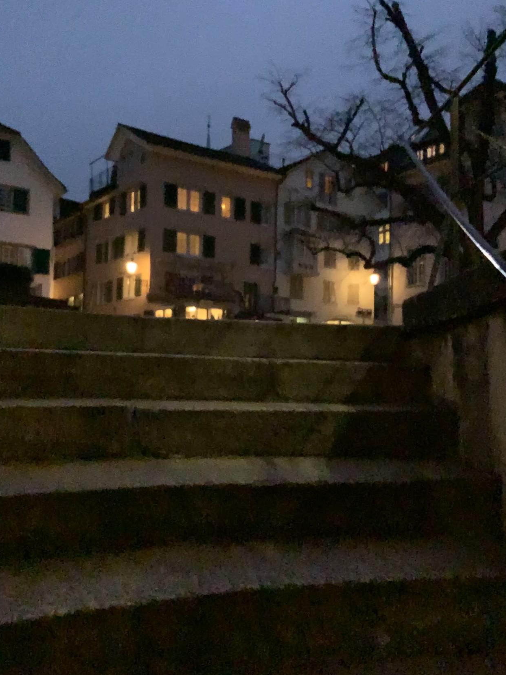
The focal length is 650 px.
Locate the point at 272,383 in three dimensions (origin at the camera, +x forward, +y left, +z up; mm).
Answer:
(2487, -75, -174)

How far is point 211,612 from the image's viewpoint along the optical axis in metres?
1.39

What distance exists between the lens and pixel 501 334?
1.92 m

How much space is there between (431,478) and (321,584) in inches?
24.3

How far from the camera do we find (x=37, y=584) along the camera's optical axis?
55.4 inches

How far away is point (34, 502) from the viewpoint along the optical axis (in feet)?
5.09

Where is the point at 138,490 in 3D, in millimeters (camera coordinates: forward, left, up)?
(1671, 291, -388)

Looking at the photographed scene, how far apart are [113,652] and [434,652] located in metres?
0.71

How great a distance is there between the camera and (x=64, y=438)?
1.87 meters

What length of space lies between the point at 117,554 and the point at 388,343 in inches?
63.6

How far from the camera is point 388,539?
1840 millimetres

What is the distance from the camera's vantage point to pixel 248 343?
2.76 metres

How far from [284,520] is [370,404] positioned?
0.76 metres

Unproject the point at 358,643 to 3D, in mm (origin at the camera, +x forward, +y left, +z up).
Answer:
(1490, -237, -687)

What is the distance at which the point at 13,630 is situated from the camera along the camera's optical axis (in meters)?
1.21

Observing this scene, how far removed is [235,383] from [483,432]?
881mm

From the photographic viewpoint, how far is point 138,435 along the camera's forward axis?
199 cm

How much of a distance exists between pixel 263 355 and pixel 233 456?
73 centimetres
